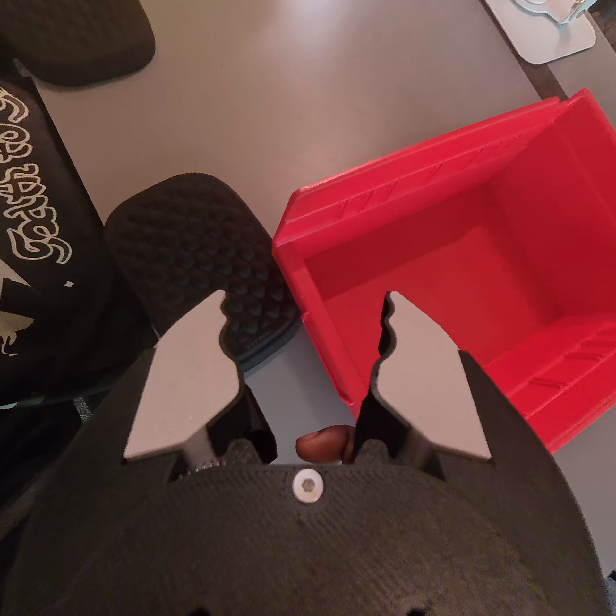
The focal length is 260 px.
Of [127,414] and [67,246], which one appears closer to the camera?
[127,414]

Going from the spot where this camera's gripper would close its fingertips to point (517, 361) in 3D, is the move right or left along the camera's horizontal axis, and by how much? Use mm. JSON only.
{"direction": "right", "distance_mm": 208}

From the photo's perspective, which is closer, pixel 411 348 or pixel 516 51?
pixel 411 348

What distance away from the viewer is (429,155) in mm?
192

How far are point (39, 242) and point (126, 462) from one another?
274 millimetres

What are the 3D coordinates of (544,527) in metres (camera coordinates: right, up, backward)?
(0.044, -0.041, -0.048)

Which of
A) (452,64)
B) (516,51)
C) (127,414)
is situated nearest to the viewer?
(127,414)

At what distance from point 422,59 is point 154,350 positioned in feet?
1.50

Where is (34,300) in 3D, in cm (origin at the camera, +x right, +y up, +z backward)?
(-24.4, 0.6, -23.0)

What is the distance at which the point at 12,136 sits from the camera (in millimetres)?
218

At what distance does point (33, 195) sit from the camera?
221 millimetres

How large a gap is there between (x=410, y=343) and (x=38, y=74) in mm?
392

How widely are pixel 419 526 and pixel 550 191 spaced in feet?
1.17

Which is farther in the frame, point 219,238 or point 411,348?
point 219,238

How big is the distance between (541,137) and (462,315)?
18.8 cm

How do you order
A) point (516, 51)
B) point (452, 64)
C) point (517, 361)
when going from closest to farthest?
point (517, 361) → point (452, 64) → point (516, 51)

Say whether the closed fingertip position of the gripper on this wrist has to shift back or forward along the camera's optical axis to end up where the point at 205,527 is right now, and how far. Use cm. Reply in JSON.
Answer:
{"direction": "back", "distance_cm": 10.0}

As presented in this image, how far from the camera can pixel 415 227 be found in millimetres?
286

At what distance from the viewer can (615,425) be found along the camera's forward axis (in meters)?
0.29

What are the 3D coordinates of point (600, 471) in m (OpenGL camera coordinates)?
(0.313, -0.175, -0.277)

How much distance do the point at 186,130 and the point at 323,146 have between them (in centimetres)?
14.0

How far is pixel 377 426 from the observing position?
2.88 inches

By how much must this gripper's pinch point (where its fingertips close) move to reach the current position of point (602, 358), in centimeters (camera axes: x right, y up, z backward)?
(23.8, -4.9, -6.4)

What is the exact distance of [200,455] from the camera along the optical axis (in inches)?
2.51

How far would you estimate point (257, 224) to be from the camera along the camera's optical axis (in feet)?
0.79

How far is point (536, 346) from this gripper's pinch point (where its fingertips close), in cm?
27.1

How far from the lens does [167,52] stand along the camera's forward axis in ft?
0.88
